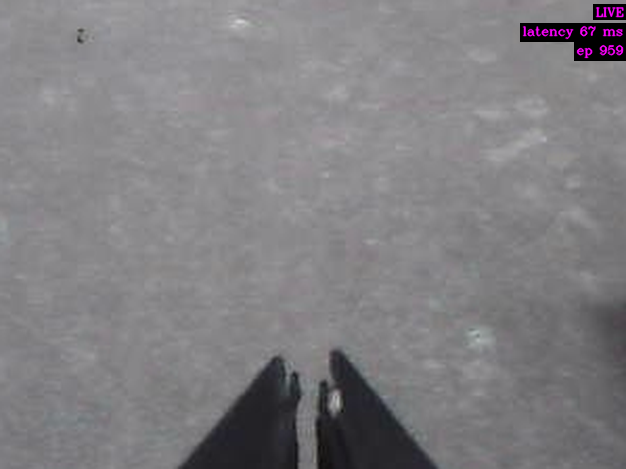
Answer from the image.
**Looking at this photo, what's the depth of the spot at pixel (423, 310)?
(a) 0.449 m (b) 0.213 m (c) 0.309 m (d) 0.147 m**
(c) 0.309 m

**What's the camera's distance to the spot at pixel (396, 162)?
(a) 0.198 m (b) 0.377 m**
(b) 0.377 m

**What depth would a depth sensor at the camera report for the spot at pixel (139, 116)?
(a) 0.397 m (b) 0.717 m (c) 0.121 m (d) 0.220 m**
(a) 0.397 m

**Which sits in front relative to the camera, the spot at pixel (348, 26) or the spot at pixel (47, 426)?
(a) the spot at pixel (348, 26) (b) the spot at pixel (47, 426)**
(b) the spot at pixel (47, 426)

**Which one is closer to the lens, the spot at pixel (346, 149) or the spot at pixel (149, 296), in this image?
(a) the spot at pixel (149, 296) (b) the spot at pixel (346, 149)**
(a) the spot at pixel (149, 296)

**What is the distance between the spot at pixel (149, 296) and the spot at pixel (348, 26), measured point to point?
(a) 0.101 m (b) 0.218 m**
(b) 0.218 m

